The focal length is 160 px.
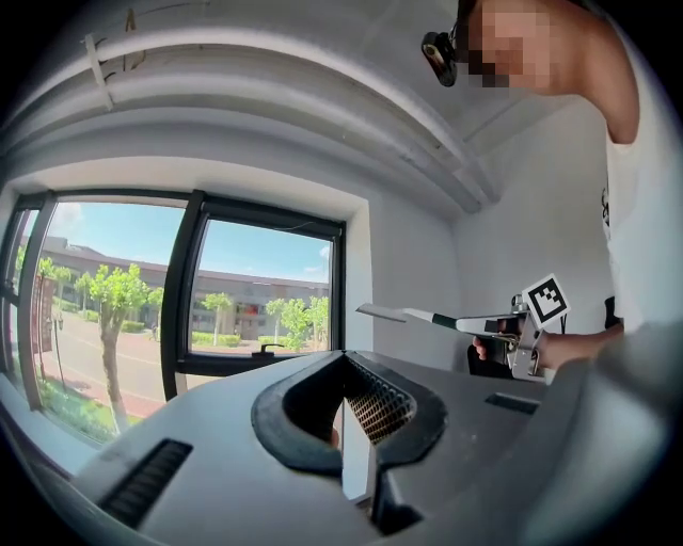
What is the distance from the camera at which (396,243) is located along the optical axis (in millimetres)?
926

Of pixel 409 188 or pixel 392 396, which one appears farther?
pixel 409 188

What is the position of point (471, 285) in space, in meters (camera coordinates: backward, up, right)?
(-1.180, -0.125, 1.134)

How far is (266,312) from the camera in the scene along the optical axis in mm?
843

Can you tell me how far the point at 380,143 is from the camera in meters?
0.71

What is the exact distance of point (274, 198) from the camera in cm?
84.5

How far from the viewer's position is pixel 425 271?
3.351 ft

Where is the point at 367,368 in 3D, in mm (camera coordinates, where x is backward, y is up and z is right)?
(-81, -54, 15)

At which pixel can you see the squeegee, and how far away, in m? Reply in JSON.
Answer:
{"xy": [427, 315], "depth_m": 0.316}

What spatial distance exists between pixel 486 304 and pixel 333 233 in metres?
1.33

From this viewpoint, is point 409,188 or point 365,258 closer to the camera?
point 365,258

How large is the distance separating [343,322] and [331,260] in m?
0.40

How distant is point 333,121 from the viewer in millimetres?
604

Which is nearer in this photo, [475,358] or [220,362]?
[220,362]

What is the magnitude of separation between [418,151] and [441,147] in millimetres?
136

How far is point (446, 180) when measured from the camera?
0.92 meters

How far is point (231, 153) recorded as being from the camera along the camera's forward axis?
22.02 inches

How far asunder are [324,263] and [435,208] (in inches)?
42.45
